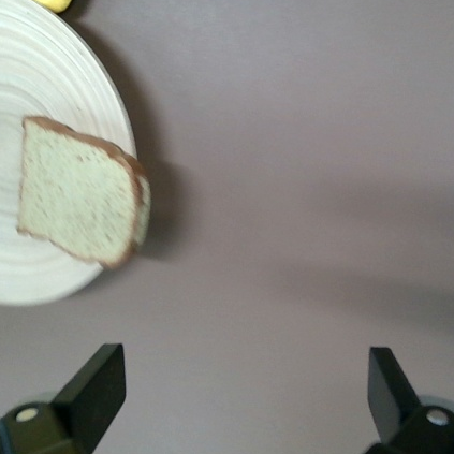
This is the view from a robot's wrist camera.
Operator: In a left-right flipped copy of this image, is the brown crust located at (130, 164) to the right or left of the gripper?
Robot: Right.
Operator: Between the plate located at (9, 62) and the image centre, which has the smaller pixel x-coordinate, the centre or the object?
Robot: The object.
